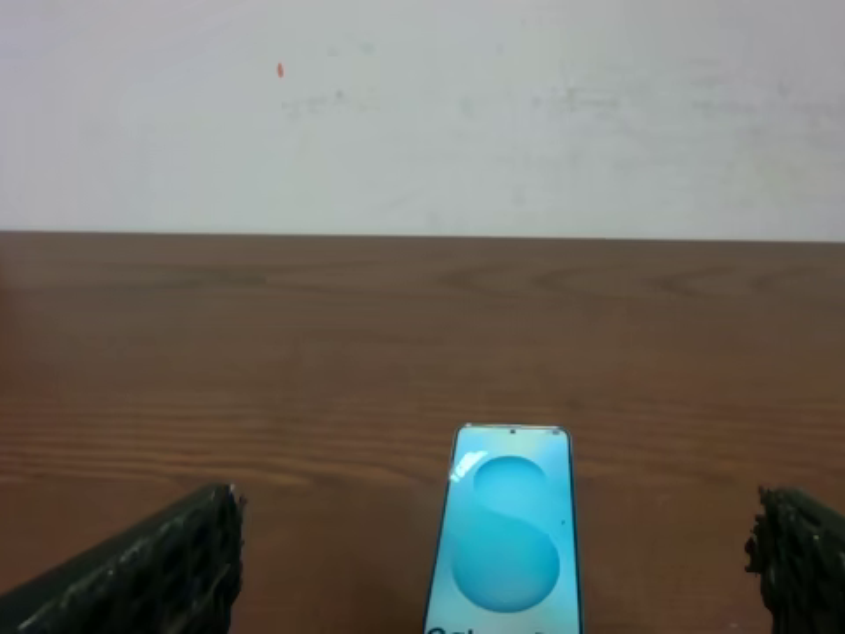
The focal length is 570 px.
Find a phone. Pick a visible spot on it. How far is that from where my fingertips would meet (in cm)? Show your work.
Where the fingertips would meet: at (492, 521), depth ≈ 9.5 cm
Phone: at (506, 560), depth ≈ 27.1 cm
Forward = object depth - fingertip depth = 27.1 - 9.5 = 17.6 cm
Right of the fingertips ≈ 0.5 cm
Down from the fingertips ≈ 8.1 cm
Straight-line distance = √(forward² + right² + down²) = √(17.6² + 0.5² + 8.1²) = 19.4 cm
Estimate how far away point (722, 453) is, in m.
0.346
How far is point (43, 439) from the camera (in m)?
0.343
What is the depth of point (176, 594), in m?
0.079
